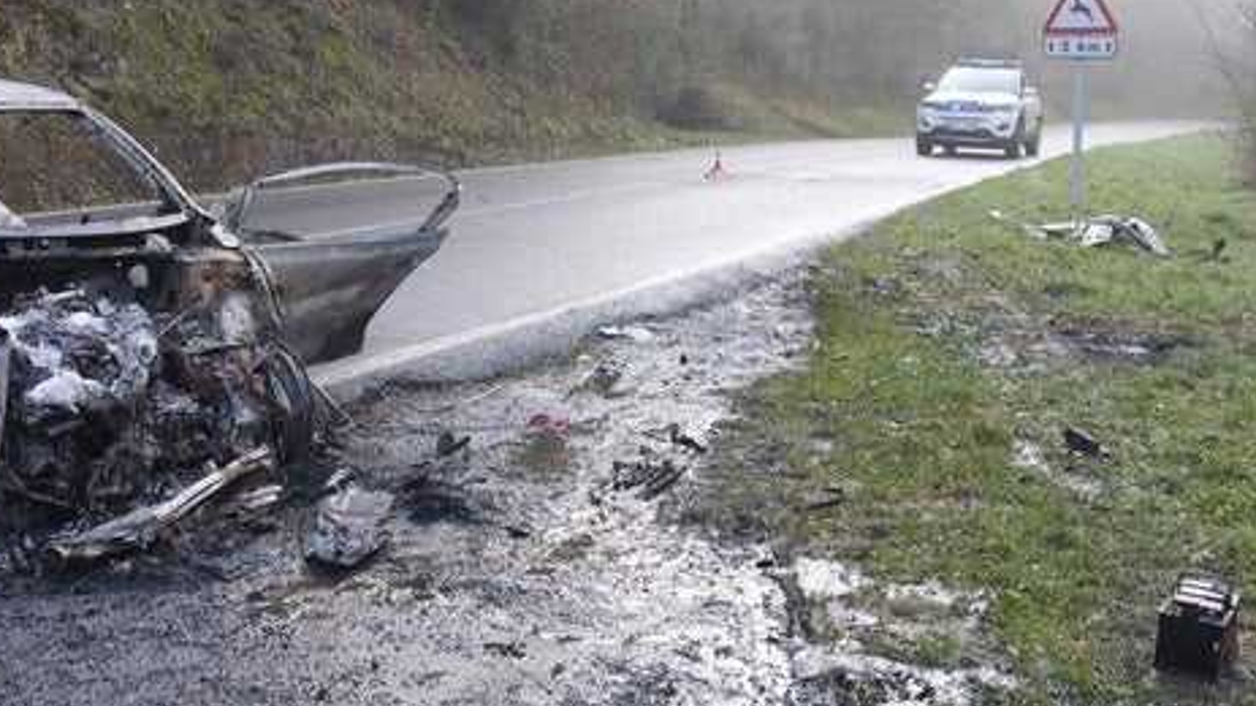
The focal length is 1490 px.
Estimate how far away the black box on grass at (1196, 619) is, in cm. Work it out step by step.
Edge pixels: (1201, 572), (1201, 678)
Real size ~ 29.6 cm
Size in the image = 678 - 572 = 106 px
Distance = focal length * real size / size in the image = 1490 * 29.6 / 106 = 416.1 cm
